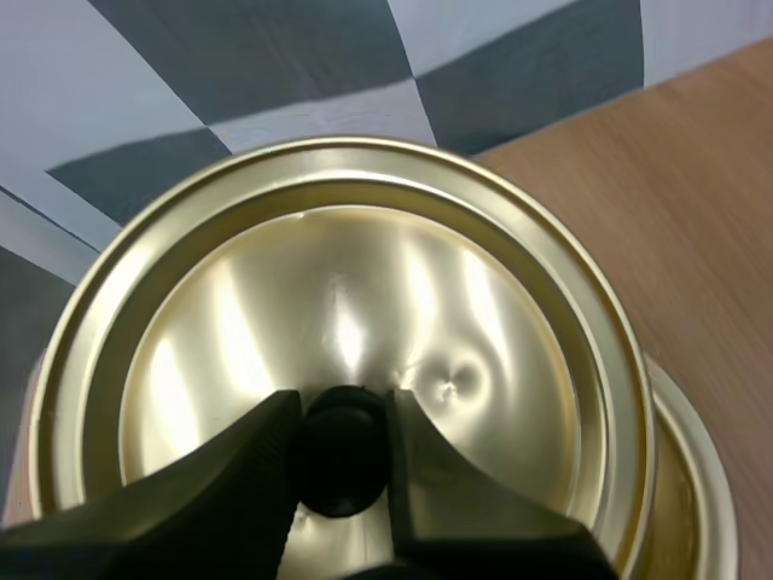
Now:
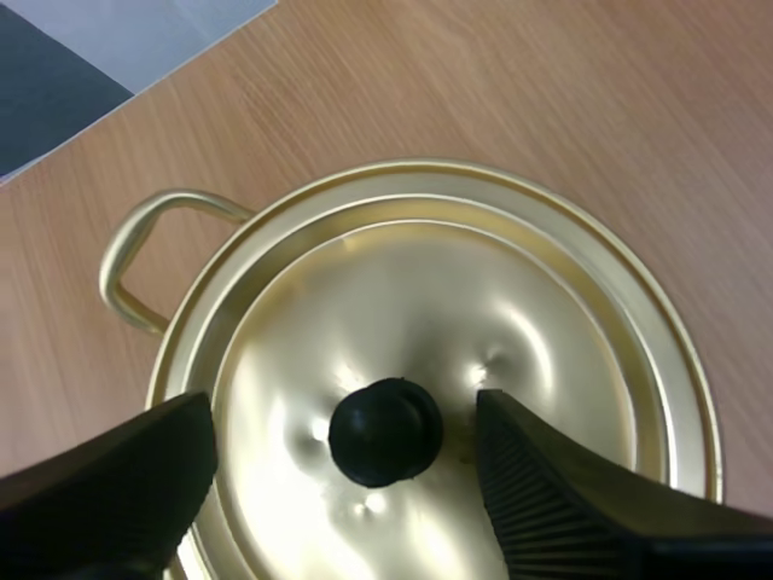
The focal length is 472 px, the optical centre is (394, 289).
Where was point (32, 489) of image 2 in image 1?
on the gripper
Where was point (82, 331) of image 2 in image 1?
hidden
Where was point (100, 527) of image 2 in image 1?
on the gripper
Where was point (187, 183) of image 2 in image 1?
hidden
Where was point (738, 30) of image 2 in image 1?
out of view
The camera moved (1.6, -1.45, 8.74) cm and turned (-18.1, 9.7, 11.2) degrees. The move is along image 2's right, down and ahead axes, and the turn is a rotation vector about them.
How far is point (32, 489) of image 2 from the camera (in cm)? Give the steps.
Match in image 1: it moves with the camera, so can't triangulate
Depth by eye ≈ 6.4 cm
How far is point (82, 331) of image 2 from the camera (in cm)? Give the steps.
Match in image 1: hidden, so can't triangulate
Depth by eye ≈ 26.1 cm
